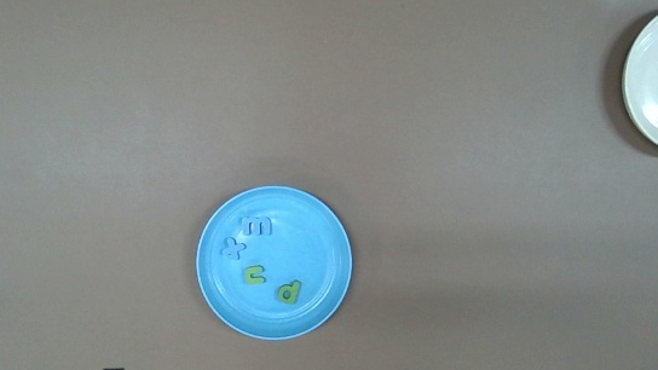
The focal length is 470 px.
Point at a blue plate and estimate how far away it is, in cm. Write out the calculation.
Pixel: (275, 254)
Edge pixels: (197, 262), (351, 262)
Size in the image = 351 - 197 = 154 px
True size ≈ 19.8 cm
Depth = focal length × true size / size in the image = 470 × 19.8 / 154 = 60.4 cm
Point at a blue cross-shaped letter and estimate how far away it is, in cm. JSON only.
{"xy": [232, 248], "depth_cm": 62.0}
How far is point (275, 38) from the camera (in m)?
0.610
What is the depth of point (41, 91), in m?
0.606
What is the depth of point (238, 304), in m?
0.625
